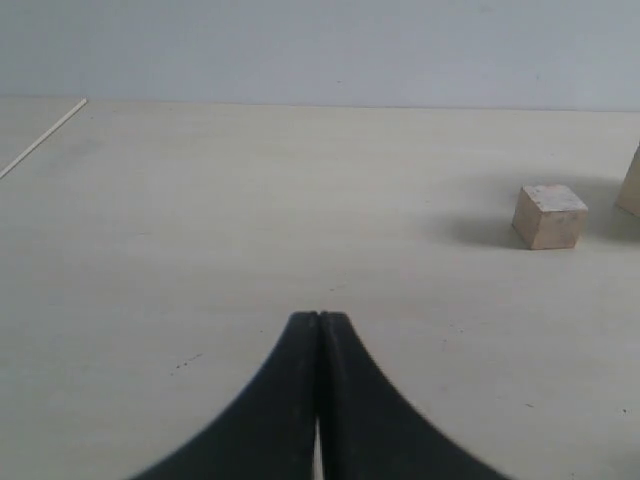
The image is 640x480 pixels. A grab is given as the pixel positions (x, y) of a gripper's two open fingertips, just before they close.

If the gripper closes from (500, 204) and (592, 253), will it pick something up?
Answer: Yes

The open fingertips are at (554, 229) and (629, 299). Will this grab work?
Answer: No

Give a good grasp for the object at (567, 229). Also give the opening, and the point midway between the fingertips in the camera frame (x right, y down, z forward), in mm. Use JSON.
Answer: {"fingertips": [[499, 226], [590, 227]], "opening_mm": 76, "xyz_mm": [196, 8, 429]}

